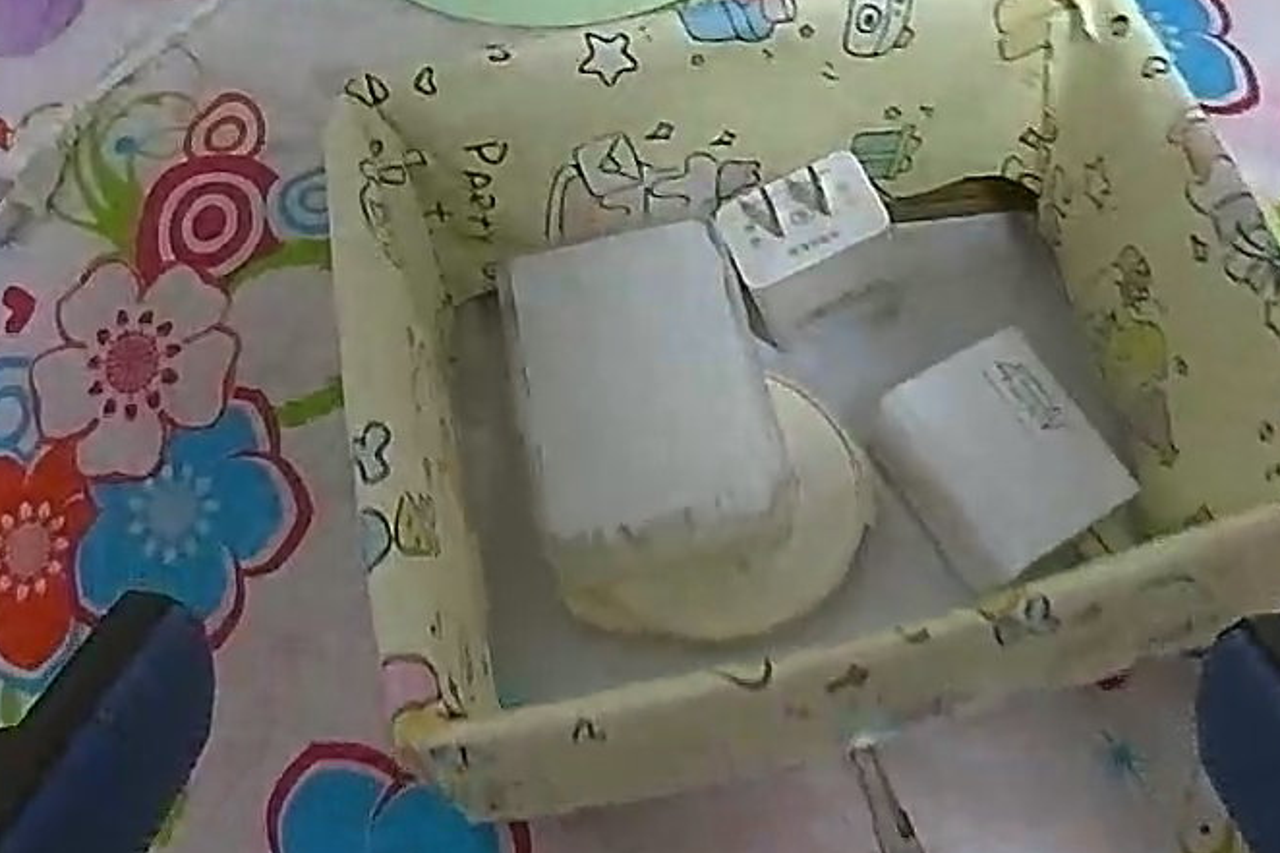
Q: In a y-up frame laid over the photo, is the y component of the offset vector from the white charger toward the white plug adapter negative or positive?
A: positive
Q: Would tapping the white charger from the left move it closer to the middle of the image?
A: no
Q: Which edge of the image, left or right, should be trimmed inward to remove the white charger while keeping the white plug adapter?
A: right
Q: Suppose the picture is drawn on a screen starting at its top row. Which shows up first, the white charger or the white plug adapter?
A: the white plug adapter
